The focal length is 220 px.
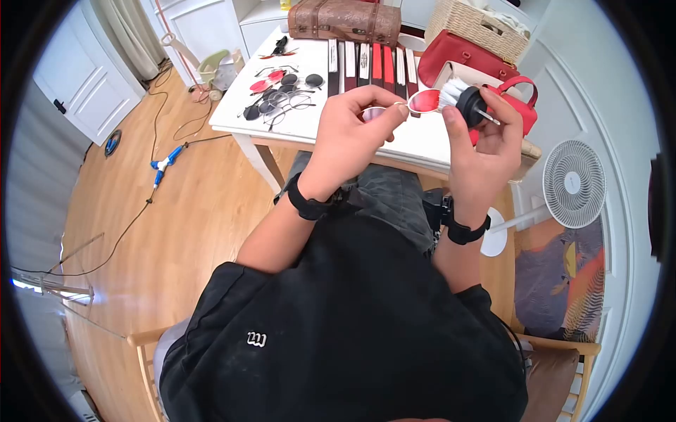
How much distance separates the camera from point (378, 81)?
0.509 meters

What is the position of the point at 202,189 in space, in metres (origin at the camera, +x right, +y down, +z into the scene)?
(-0.794, -0.115, 1.114)

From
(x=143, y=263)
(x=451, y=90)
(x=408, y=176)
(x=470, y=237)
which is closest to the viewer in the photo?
(x=451, y=90)

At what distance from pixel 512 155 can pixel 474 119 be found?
55 mm

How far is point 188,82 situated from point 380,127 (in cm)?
191.6

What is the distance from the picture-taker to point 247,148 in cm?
64.6

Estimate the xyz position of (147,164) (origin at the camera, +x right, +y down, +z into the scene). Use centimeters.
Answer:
(-132.5, -31.1, 106.4)

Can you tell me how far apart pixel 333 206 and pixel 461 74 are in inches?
15.86

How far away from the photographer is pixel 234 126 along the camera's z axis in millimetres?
469

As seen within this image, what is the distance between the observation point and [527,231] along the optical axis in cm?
105.4

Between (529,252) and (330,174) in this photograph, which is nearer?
(330,174)

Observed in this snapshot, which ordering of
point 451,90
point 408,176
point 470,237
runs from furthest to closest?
point 408,176 → point 470,237 → point 451,90

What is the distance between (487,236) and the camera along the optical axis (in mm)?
1086

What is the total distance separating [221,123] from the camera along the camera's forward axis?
47.1cm

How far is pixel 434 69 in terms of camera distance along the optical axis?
0.455m

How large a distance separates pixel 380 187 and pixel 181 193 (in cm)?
118.6

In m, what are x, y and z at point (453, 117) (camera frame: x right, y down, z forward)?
(0.117, -0.091, 0.178)

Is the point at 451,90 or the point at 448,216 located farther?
the point at 448,216

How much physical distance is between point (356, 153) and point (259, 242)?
200 mm

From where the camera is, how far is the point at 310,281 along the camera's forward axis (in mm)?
275

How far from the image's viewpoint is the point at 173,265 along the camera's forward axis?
3.157 ft

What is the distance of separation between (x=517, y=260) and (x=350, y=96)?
160.0 cm
